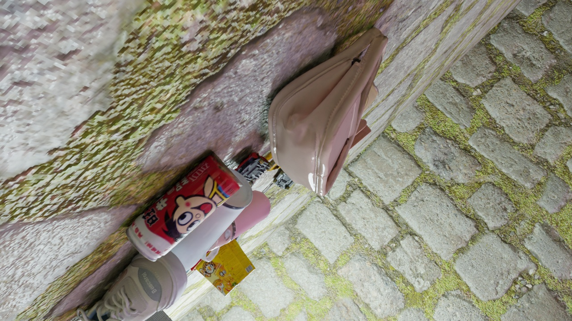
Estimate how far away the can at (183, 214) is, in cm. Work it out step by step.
Opposite edges: (136, 249), (228, 167)
Physical span parallel to the image plane ~ 14.2 cm
Span in the image = sqrt((228 - 136)**2 + (249 - 167)**2) = 123 px
Focal length ~ 410 px
Depth = focal length * physical span / span in the image = 410 * 14.2 / 123 = 47.3 cm
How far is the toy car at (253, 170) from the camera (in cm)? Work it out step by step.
Opposite edges: (244, 177), (265, 157)
Physical span parallel to the image plane ~ 4.4 cm
Span in the image = sqrt((265 - 244)**2 + (177 - 157)**2) = 29 px
Depth = focal length * physical span / span in the image = 410 * 4.4 / 29 = 62.2 cm
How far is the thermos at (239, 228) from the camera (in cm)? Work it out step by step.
Opposite edges: (261, 192), (208, 261)
Physical span parallel to the image plane ~ 16.3 cm
Span in the image = sqrt((261 - 208)**2 + (261 - 192)**2) = 87 px
Depth = focal length * physical span / span in the image = 410 * 16.3 / 87 = 76.8 cm
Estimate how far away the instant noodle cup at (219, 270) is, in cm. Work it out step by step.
Opposite edges: (209, 281), (242, 250)
Physical span parallel to the image plane ~ 11.2 cm
Span in the image = sqrt((242 - 209)**2 + (281 - 250)**2) = 45 px
Depth = focal length * physical span / span in the image = 410 * 11.2 / 45 = 102.0 cm
